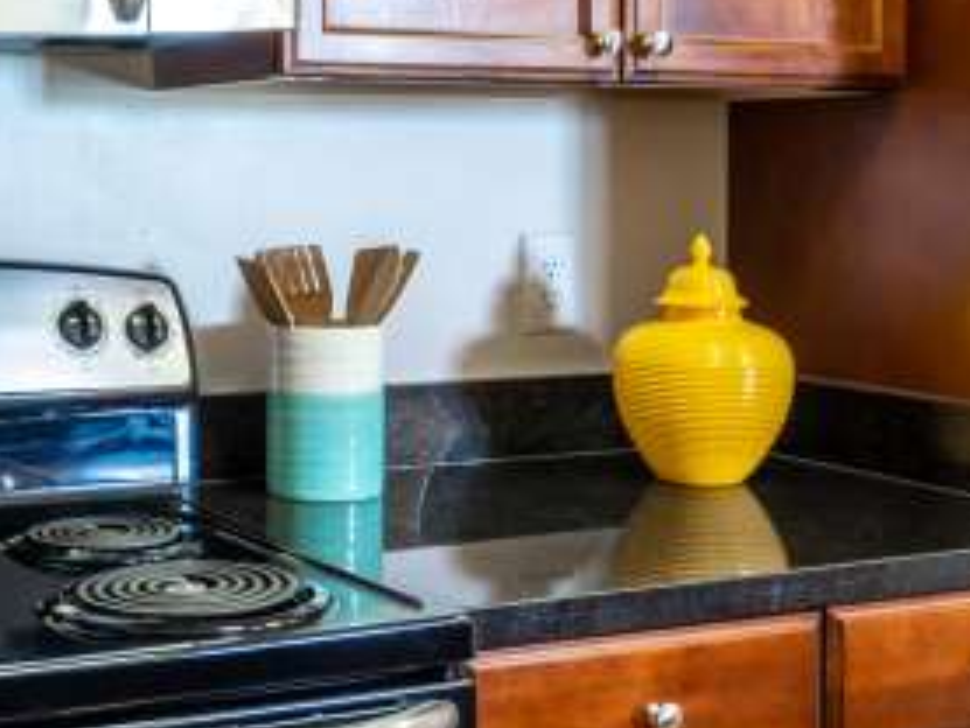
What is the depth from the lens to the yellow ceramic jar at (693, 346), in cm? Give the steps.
Edge pixels: (697, 234), (714, 490)
Actual span across the line of sight ~ 29.1 cm
Span in the image = sqrt((714 - 697)**2 + (490 - 234)**2) = 257 px
Focal length ~ 2020 px
Distance = focal length * actual span / span in the image = 2020 * 29.1 / 257 = 228.7 cm
